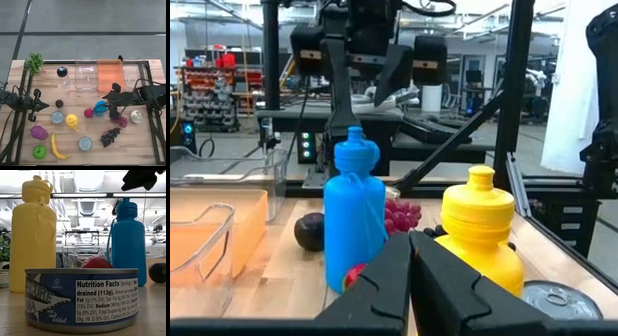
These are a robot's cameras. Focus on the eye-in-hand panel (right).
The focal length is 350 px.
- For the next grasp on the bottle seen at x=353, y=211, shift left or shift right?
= left
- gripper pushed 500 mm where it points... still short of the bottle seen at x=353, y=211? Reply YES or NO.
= NO
